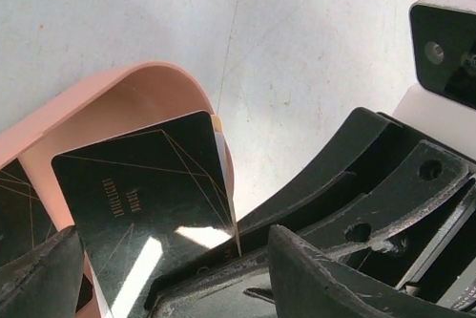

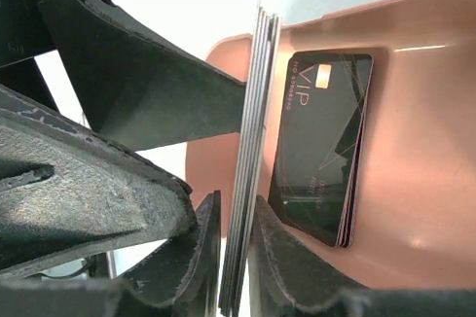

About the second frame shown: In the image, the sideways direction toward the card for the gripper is right.
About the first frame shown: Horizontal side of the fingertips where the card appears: left
